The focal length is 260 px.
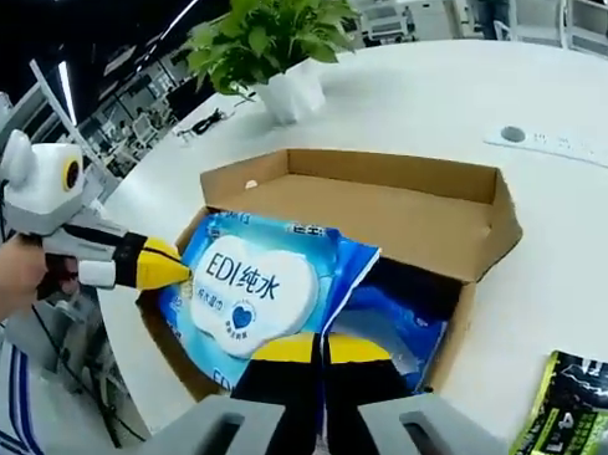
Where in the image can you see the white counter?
(593, 235)

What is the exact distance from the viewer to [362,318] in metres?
0.172

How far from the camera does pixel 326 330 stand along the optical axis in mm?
112

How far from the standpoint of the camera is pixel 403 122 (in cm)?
39.6

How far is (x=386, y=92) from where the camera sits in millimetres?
495

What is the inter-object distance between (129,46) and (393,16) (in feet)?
18.486

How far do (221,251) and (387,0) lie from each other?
3238mm

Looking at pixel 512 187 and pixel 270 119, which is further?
pixel 270 119

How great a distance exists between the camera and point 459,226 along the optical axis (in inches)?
7.25

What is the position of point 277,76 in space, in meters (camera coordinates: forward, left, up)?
(0.464, 0.057, 0.303)

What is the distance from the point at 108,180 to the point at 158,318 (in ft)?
7.224

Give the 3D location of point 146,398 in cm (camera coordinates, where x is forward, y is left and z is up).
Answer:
(26.6, 23.2, -24.7)

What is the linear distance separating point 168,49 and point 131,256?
696.9 centimetres

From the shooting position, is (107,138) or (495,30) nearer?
(495,30)

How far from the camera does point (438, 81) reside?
0.445m

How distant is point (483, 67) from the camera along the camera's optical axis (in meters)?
0.414

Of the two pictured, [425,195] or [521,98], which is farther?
[521,98]

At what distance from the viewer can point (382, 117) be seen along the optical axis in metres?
0.433

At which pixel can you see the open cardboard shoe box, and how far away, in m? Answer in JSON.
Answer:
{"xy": [419, 204], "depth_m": 0.240}
